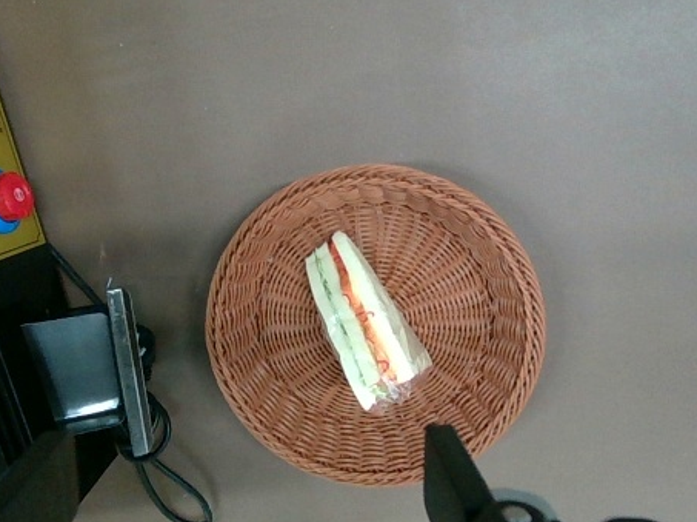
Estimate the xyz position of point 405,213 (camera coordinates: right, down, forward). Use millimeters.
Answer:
(51, -43, 539)

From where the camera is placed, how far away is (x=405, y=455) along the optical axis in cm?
55.8

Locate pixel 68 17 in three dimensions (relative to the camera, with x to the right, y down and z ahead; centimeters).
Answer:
(-25.7, -22.3, 53.0)

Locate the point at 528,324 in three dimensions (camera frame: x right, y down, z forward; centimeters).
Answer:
(15.2, 5.3, 51.1)

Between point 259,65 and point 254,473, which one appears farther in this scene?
point 254,473

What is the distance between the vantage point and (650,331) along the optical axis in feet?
1.847

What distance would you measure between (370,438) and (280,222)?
222 mm

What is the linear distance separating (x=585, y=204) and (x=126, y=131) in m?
0.427

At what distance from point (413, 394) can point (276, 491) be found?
0.182m

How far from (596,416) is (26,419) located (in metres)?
0.517

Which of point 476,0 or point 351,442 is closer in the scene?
point 476,0

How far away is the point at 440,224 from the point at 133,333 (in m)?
0.285

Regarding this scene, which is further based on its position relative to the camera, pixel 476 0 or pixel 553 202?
pixel 553 202

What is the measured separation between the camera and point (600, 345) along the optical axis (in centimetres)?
56.9

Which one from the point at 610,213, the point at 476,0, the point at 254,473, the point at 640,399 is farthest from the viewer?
the point at 254,473

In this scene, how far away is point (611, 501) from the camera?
60.3 cm

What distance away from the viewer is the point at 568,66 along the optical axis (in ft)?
1.690

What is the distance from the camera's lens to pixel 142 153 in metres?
0.554

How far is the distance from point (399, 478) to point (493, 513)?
0.462m

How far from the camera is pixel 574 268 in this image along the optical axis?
554 millimetres

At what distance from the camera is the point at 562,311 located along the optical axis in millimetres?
564

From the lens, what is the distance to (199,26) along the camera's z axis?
1.724 feet

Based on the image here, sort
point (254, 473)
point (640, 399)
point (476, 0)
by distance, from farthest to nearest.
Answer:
point (254, 473)
point (640, 399)
point (476, 0)
